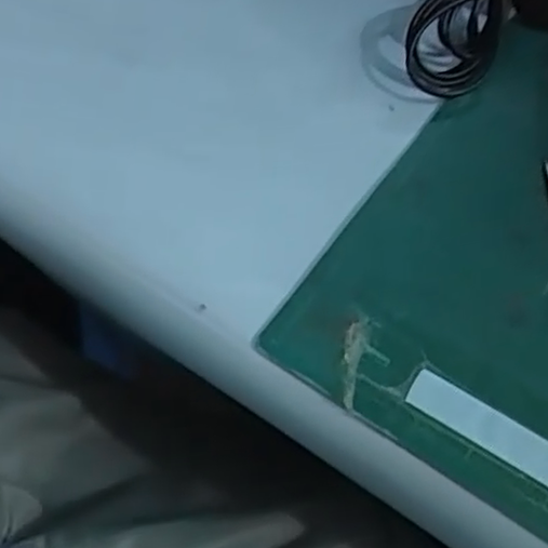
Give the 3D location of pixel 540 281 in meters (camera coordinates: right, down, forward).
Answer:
(0.130, 0.004, 0.364)

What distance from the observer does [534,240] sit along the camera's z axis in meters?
0.376

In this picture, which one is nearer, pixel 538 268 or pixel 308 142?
pixel 538 268

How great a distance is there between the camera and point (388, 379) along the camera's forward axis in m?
0.328

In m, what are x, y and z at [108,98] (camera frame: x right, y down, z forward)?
(-0.095, -0.100, 0.411)

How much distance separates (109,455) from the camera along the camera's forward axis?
46.7 centimetres

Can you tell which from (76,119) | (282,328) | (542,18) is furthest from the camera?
(542,18)

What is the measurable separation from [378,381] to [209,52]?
22.0 cm

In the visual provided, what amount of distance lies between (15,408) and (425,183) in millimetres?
281

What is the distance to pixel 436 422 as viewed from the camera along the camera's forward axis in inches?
12.56

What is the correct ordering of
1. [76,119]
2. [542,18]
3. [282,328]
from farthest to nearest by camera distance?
[542,18] > [76,119] > [282,328]

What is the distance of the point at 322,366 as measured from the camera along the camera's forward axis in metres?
0.327

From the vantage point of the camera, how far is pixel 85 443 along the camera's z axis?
0.462 metres

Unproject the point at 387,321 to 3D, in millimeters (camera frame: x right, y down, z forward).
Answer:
(53, 23, 344)

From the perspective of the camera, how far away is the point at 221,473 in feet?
1.483

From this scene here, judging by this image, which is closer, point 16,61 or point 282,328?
point 282,328

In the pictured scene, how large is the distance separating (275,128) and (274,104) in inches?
0.64

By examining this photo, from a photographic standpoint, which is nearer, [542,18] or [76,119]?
[76,119]

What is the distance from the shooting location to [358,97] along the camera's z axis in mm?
430

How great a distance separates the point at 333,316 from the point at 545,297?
0.344 feet

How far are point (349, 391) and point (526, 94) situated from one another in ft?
0.719

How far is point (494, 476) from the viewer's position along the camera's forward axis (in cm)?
30.8

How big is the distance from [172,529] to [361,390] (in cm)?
13.9
